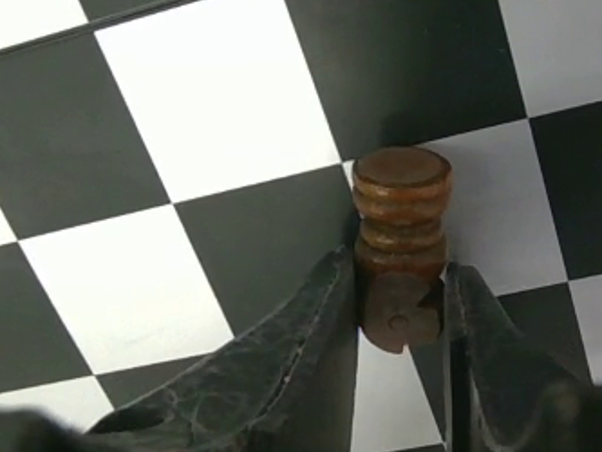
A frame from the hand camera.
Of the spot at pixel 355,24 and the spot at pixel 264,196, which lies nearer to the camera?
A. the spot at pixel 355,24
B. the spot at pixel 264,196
A
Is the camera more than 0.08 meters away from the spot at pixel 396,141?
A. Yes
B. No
A
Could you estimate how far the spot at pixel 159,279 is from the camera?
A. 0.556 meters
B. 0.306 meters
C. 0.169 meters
C
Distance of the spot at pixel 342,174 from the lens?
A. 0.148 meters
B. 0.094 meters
A
